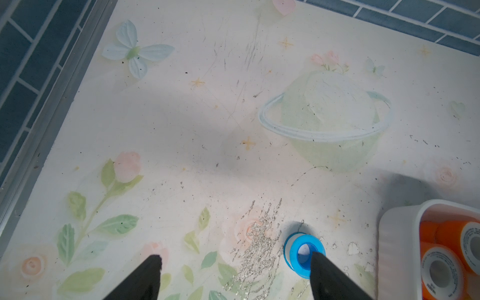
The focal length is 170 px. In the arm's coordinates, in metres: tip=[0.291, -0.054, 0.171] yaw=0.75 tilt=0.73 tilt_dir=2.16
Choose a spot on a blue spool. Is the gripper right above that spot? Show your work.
Blue spool: pixel (297, 260)
Going straight down, the gripper lands at: (219, 224)
Offset right in the picture: about 0.111 m
Offset up in the picture: about -0.045 m
Picture right, in the arm's axes = (cos(yaw), sin(yaw)) = (cos(0.75), sin(0.75)) = (0.732, 0.682)
Picture up, in the arm's axes = (-sin(yaw), cos(yaw)) = (-0.682, 0.732)
Move = offset right * picture right + offset up * picture up = 0.111 * (0.732, 0.682) + (-0.045) * (-0.682, 0.732) = (0.112, 0.043) m
Target = tip + move = (0.291, -0.054) + (0.112, 0.043) = (0.403, -0.011) m
Length of the move = sqrt(0.112^2 + 0.043^2) = 0.120 m
Lined up (within 0.02 m)? 0.120 >= 0.02, so no
